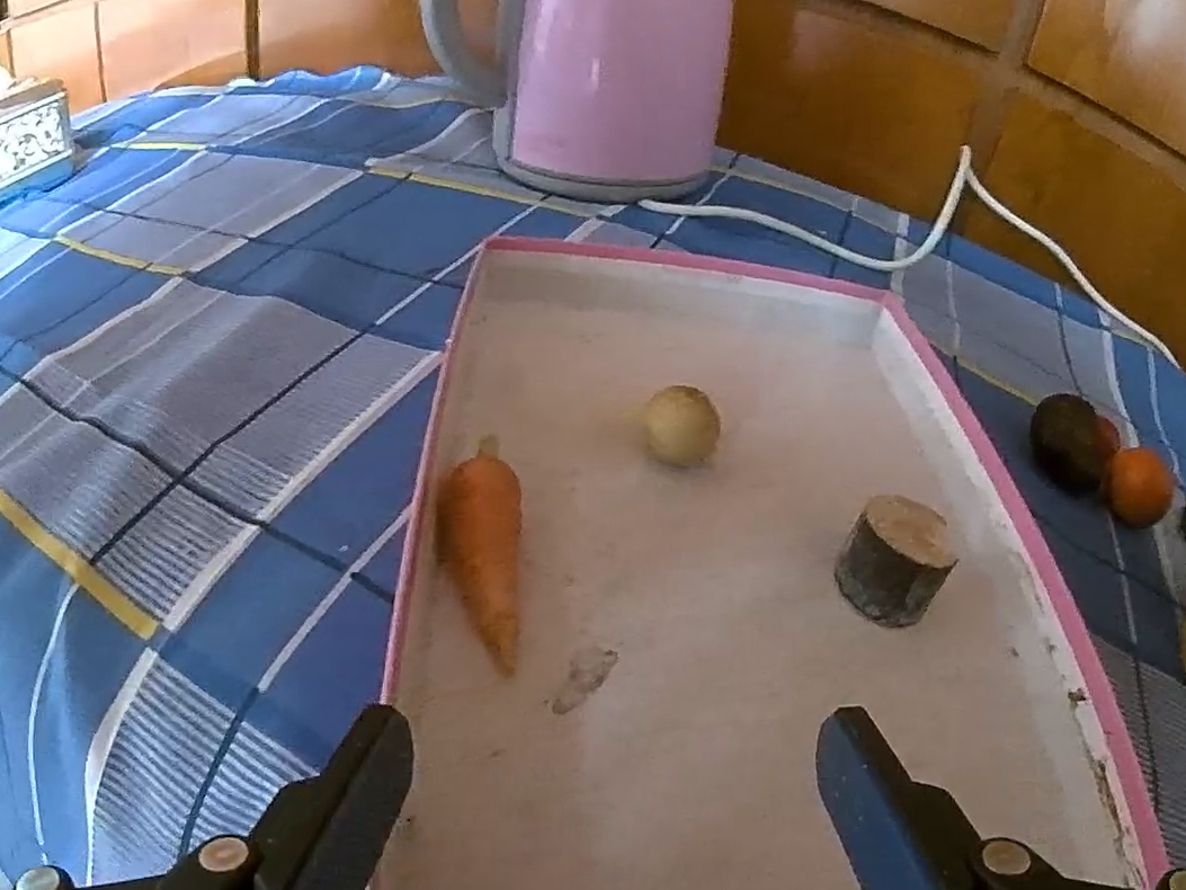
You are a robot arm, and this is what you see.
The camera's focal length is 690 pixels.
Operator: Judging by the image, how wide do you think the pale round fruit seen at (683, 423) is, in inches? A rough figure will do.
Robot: 1 in.
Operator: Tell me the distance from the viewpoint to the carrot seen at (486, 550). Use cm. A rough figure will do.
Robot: 18 cm.
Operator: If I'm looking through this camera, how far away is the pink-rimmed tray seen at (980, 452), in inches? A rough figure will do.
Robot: 9 in.
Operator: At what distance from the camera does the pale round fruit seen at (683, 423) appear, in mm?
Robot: 222 mm.
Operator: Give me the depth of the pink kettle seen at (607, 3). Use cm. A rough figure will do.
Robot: 31 cm.
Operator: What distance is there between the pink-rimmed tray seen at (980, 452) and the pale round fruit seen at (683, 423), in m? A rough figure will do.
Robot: 0.11 m.
